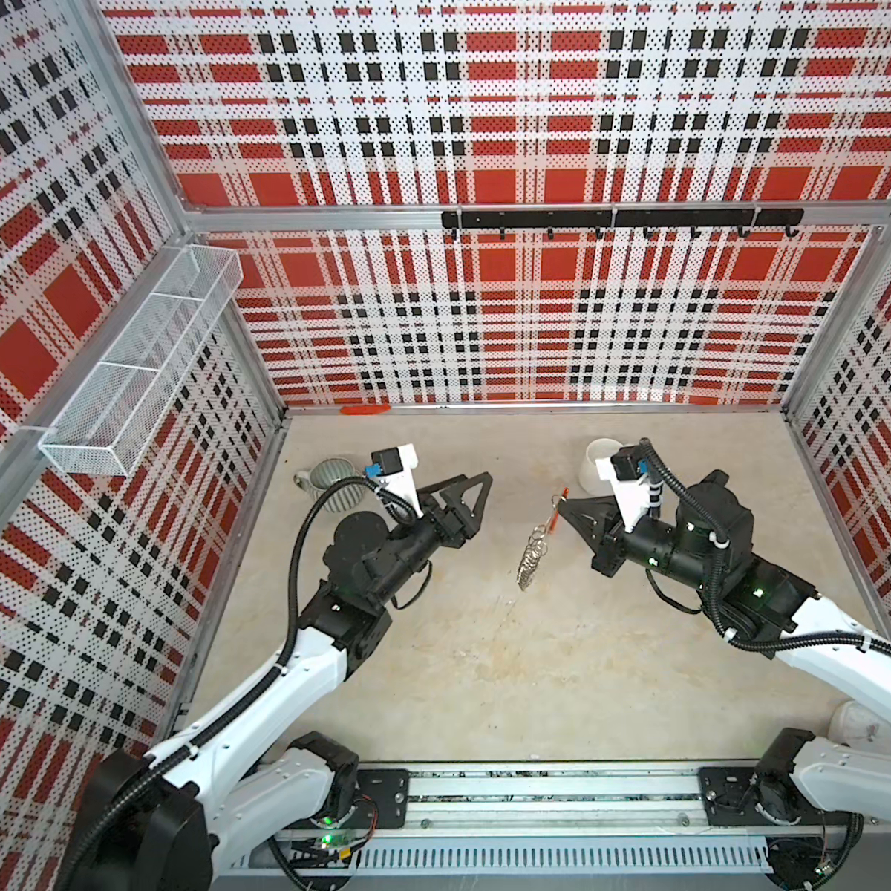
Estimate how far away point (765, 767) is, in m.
0.666
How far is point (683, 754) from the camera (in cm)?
79.0
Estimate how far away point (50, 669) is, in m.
0.665
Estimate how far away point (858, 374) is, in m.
1.052
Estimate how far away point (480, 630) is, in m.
0.916
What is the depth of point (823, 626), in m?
0.502
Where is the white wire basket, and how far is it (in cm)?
(95, 436), 69.0 cm
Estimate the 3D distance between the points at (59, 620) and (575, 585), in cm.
74.0
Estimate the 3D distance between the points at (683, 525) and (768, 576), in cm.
10.3
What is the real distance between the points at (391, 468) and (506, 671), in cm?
41.2
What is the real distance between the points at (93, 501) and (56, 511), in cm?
6.1
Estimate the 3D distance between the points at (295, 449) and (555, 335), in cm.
62.0
